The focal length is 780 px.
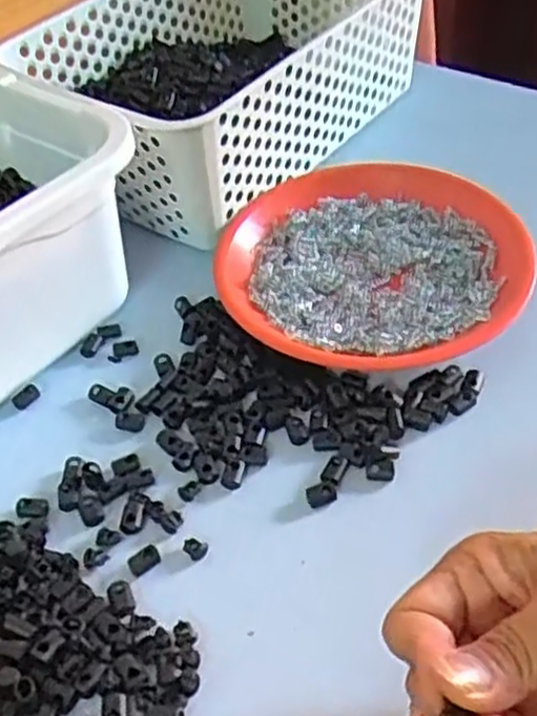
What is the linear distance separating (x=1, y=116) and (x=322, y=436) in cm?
29.6

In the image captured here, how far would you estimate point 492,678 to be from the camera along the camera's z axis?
252 mm

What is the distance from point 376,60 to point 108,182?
263 mm

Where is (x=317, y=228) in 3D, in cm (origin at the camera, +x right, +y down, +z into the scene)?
(3.4, -8.9, 53.2)

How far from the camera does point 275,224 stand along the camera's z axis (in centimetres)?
53.7

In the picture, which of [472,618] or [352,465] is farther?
[352,465]

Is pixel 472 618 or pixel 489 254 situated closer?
pixel 472 618

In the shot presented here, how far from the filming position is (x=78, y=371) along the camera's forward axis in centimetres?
47.6

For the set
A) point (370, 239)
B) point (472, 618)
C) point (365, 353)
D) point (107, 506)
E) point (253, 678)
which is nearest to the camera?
point (472, 618)

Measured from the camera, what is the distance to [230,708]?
1.091 feet

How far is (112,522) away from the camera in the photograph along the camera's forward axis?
1.299 feet

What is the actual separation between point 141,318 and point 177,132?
0.119m

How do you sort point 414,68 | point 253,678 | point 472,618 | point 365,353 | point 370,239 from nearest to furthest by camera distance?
1. point 472,618
2. point 253,678
3. point 365,353
4. point 370,239
5. point 414,68

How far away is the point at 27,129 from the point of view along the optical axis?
0.501m

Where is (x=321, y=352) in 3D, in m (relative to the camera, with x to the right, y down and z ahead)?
(0.030, -0.003, 0.446)

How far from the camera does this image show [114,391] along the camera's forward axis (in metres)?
0.457

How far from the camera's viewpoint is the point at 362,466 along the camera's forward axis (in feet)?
1.349

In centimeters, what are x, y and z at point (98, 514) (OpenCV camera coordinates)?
(-8.6, 7.9, 40.0)

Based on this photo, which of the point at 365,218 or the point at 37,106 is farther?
the point at 365,218

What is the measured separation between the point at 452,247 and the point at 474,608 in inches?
10.87

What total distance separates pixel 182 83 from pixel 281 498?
1.058 feet

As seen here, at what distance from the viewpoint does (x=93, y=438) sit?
0.440m

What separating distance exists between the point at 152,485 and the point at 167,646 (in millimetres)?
88
